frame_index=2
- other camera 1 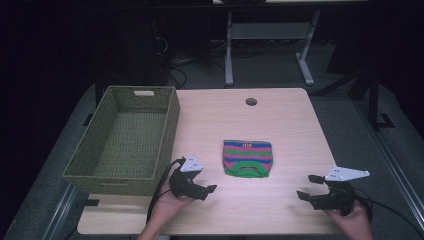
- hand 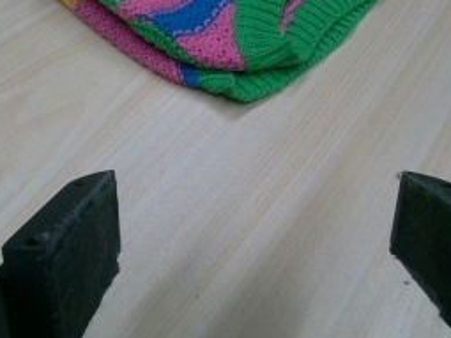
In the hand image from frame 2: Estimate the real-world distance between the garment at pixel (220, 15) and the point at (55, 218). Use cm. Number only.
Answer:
13.3
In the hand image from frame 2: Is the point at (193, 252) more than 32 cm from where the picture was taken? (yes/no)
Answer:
no
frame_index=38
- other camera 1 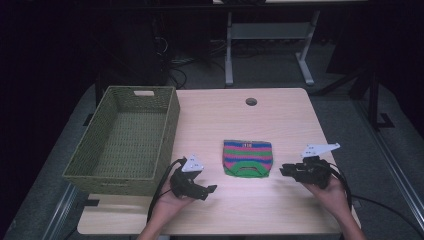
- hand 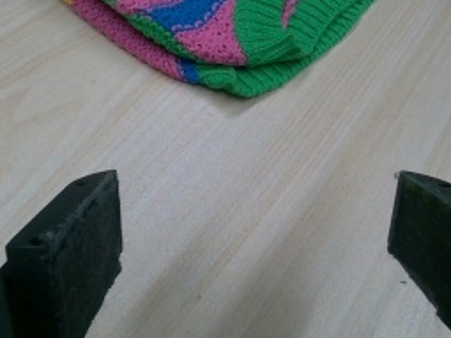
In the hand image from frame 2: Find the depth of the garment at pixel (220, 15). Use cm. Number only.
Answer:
17.4
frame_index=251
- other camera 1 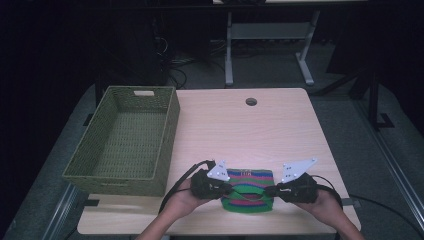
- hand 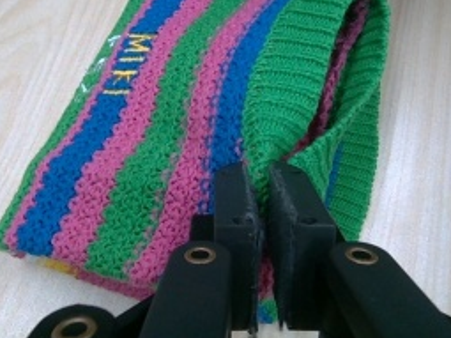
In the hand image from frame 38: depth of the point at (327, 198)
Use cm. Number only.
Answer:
14.7
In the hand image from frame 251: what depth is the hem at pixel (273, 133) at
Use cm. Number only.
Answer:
10.4
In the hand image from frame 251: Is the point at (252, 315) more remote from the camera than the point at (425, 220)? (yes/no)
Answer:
no
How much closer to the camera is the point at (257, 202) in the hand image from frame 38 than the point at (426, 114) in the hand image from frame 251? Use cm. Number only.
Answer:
4.1
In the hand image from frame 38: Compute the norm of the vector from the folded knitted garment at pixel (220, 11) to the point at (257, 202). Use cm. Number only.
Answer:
8.7
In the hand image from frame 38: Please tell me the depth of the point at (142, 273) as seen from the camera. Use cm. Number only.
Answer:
12.9
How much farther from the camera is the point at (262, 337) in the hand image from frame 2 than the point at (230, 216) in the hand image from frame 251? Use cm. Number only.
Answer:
4.5
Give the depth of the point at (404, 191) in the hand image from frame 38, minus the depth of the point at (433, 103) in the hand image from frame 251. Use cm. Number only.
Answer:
-9.7
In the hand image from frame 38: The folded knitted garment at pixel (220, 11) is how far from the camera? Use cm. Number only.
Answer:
17.0
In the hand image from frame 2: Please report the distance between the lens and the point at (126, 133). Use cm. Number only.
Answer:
15.8
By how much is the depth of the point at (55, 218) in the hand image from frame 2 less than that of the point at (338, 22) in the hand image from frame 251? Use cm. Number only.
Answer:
4.4
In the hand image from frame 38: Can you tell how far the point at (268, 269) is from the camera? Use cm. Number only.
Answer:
13.2
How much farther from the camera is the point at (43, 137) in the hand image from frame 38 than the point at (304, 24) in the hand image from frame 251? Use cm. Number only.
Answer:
3.2
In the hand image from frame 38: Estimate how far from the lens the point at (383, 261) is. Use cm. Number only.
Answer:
13.7
